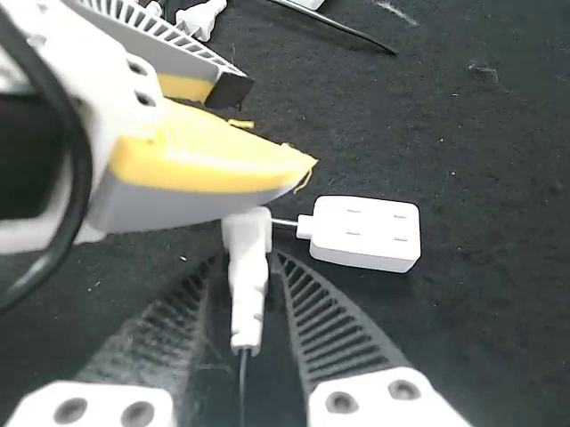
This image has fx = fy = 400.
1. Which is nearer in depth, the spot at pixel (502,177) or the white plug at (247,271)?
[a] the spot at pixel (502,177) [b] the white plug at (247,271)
b
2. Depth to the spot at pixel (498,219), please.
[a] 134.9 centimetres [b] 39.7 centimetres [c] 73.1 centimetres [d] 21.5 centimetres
d
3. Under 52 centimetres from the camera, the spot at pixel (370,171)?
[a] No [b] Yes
b
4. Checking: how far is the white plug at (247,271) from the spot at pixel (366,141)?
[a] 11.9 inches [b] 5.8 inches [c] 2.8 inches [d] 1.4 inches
b
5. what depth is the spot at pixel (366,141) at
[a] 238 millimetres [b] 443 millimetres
a
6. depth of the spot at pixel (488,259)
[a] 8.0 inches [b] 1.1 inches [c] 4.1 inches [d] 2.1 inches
a
